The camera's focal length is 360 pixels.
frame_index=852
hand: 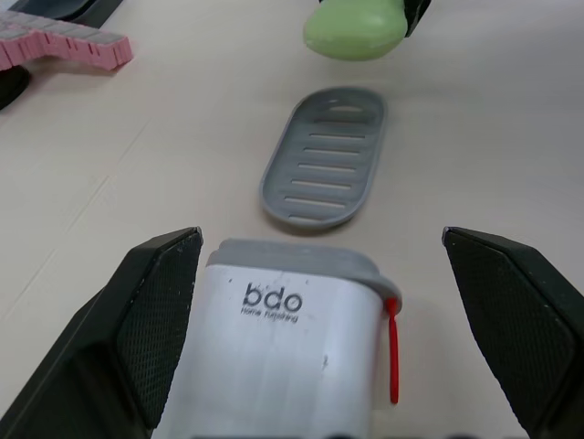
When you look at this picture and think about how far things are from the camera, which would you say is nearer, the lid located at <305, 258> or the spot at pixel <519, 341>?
The spot at pixel <519, 341>.
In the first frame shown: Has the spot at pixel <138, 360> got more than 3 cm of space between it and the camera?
Yes.
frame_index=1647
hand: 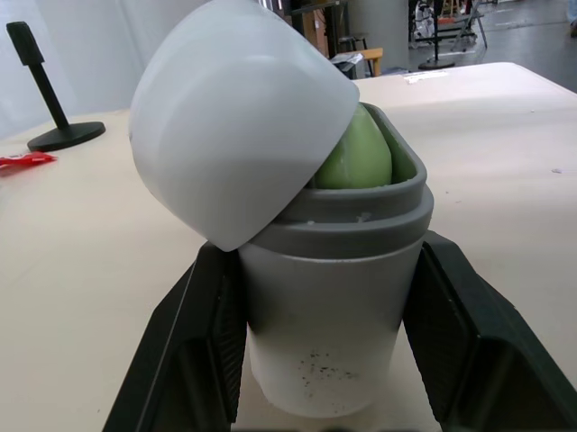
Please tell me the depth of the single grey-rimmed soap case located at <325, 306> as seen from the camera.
About 7.1 cm.
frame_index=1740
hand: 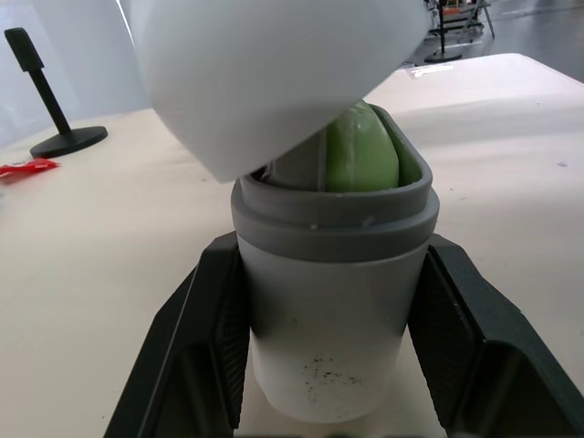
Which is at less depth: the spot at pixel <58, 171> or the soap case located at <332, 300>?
The soap case located at <332, 300>.
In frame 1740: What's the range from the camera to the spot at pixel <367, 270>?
About 6.5 cm.
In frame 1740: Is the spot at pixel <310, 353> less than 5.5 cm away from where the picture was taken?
No.
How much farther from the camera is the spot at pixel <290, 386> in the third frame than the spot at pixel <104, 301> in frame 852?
2.5 cm.
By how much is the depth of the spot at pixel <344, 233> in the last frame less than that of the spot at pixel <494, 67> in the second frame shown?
41.6 cm.
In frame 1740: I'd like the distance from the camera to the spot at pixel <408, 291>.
About 7.5 cm.
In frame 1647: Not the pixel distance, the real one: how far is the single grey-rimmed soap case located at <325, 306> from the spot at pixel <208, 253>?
About 2.7 cm.
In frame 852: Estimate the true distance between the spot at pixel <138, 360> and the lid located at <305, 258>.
About 7.0 cm.
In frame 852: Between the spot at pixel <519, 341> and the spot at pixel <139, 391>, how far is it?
About 7.3 cm.
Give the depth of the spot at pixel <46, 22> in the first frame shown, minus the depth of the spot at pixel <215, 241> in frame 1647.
21.5 cm.
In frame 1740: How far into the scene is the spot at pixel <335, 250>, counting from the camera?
About 6.3 cm.
